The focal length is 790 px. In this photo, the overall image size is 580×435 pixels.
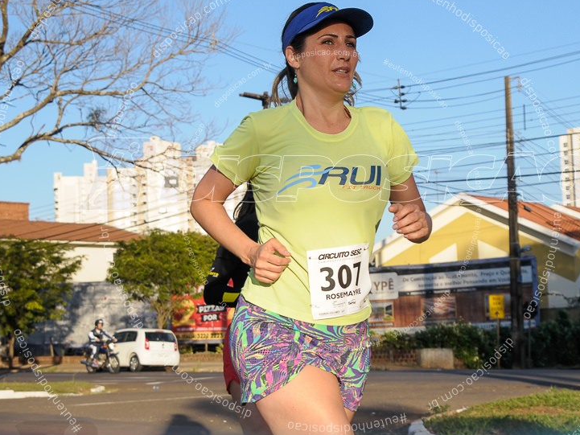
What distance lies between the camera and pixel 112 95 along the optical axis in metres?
17.1

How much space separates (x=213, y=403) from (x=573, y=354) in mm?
22962

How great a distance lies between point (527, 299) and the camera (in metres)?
33.1

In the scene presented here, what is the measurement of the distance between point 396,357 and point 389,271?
21.8 feet

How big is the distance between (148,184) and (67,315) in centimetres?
2427

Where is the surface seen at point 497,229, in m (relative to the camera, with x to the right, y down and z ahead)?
(10.31, 0.60, 38.72)

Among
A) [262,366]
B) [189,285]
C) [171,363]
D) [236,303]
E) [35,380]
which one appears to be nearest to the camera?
[262,366]

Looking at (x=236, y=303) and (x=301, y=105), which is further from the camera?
(x=236, y=303)

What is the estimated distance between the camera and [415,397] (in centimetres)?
1279

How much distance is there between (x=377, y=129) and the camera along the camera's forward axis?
3006 mm

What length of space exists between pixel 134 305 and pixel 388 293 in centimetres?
1201

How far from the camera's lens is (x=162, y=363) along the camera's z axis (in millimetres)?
26267

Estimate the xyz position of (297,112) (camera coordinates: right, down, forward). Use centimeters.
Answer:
(3, -39, 291)

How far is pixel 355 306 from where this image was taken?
2877 millimetres

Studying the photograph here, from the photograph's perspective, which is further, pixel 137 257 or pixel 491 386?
pixel 137 257

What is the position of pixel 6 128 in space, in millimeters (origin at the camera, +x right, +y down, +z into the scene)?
(-5931, -1877, 16827)

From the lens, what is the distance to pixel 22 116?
1673 cm

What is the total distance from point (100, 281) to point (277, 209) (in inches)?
1610

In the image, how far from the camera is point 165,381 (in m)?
19.1

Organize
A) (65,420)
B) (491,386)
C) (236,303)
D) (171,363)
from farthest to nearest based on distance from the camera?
(171,363), (491,386), (65,420), (236,303)

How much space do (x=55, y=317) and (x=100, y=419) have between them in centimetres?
2275

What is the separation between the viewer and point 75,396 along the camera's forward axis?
14.9m

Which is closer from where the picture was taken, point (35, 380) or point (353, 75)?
point (353, 75)
